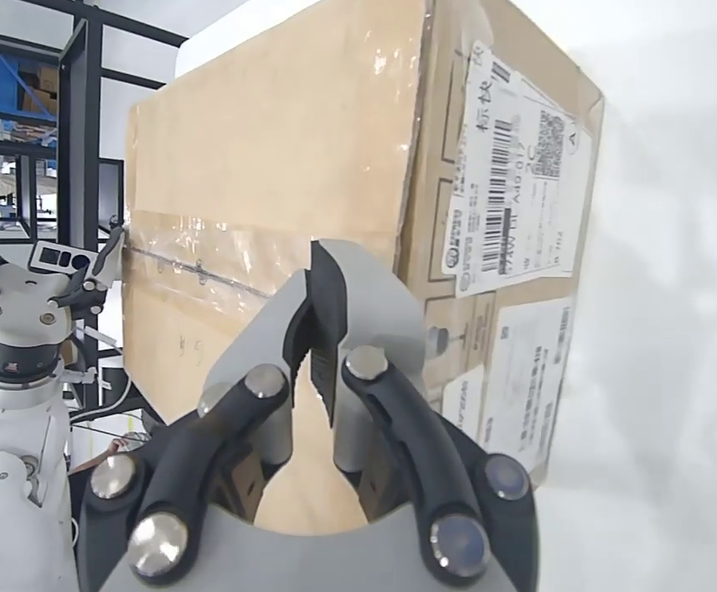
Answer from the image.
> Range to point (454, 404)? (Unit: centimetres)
approximately 16.9 cm
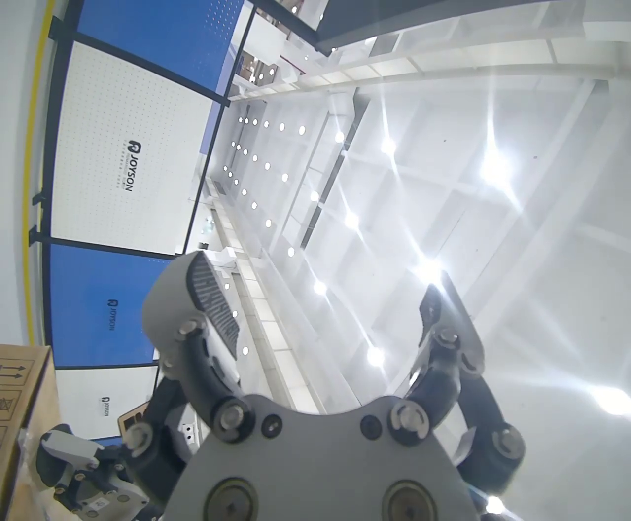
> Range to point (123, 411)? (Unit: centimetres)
approximately 268.1 cm
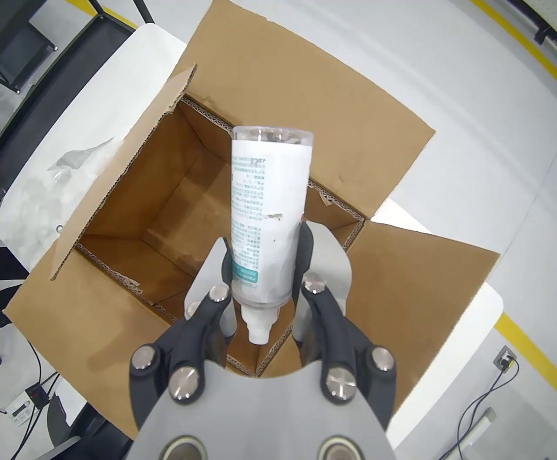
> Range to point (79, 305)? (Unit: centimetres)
approximately 22.9 cm
